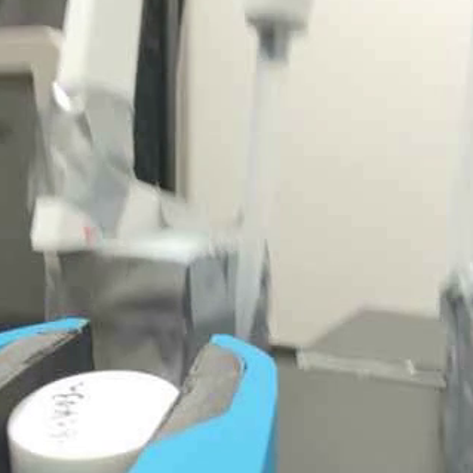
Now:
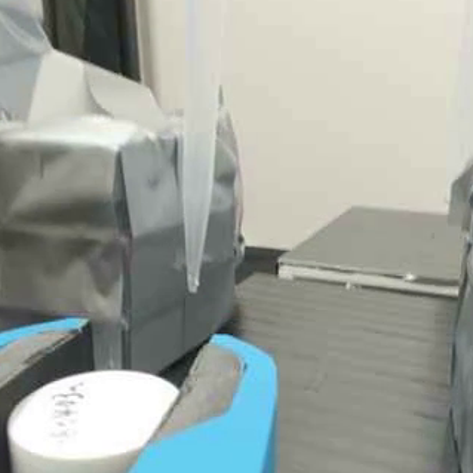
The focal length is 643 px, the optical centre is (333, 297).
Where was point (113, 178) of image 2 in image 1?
[183, 280]
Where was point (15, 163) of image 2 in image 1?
[108, 268]
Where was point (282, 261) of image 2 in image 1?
[299, 349]
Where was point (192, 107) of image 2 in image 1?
[248, 231]
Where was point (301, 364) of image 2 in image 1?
[317, 431]
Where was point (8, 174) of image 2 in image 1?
[101, 275]
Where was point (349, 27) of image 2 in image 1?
[359, 147]
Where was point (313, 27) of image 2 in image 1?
[328, 146]
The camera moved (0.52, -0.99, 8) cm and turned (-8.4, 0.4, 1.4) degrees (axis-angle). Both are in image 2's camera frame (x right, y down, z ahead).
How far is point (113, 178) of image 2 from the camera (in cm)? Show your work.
Same point in image 1: (183, 280)
Lens distortion: small
With the camera's turn undone = (183, 280) rotated by (8.4, -0.4, -1.4) degrees = (175, 188)
Shift in x = 175 - 113 = 62 px
Pixels from centre = 175 - 333 = -158 px
Depth = (focal length * move right - pixels from centre * move ahead) / shift = (643 * 0.52 - (-158) * 8) / 62 = (334.36 - (-1264)) / 62 = 1598.36 / 62 = 25.8 cm
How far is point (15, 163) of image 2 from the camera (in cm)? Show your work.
Same point in image 1: (108, 268)
Lens distortion: small
With the camera's turn undone = (108, 268) rotated by (8.4, -0.4, -1.4) degrees = (97, 178)
Shift in x = 97 - 15 = 82 px
Pixels from centre = 97 - 333 = -236 px
Depth = (focal length * move right - pixels from centre * move ahead) / shift = (643 * 0.52 - (-236) * 8) / 82 = (334.36 - (-1888)) / 82 = 2222.36 / 82 = 27.1 cm
